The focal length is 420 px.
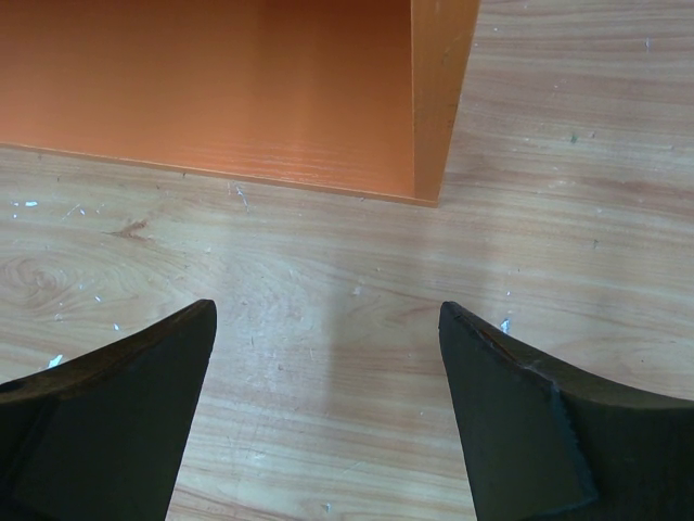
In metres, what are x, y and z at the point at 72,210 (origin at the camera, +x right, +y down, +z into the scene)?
(-0.167, -0.029, 0.257)

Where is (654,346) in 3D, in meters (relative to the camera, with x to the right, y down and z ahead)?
(0.145, 0.041, 0.195)

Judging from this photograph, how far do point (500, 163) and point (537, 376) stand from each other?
0.520ft

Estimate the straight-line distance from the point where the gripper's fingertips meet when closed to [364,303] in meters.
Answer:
0.073

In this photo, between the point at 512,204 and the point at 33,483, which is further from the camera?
the point at 512,204

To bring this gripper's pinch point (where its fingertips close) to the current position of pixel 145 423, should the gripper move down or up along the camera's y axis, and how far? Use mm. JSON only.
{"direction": "down", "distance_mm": 20}

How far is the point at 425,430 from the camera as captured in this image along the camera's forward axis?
0.679 feet

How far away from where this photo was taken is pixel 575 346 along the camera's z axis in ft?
0.657

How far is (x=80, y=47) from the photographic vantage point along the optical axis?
25.7 centimetres

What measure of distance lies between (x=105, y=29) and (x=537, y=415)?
1.001 ft

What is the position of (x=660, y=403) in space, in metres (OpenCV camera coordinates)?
(0.047, 0.022, 0.062)

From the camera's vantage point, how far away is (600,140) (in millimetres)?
210

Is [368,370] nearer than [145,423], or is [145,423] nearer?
[145,423]

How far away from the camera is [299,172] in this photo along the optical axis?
22.2 centimetres

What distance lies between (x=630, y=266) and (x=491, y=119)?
0.326ft

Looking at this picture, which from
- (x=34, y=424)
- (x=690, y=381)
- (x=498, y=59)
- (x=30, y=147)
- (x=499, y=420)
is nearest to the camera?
(x=34, y=424)

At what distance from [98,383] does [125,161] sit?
201 mm

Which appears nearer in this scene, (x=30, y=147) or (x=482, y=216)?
(x=482, y=216)

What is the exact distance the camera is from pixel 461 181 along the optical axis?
8.63 inches

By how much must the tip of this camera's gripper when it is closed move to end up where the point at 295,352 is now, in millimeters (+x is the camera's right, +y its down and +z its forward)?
(-19, 30, 74)

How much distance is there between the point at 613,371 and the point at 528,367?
0.143 m

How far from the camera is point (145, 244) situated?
0.245 metres

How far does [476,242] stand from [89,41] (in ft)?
0.852

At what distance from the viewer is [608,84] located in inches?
8.38

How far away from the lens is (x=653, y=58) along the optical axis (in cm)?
21.1

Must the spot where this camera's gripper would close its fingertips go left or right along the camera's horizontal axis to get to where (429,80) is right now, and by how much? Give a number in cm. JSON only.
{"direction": "right", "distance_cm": 2.7}

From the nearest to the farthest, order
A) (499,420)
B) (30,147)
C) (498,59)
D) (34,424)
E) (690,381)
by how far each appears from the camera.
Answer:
(34,424)
(499,420)
(690,381)
(498,59)
(30,147)
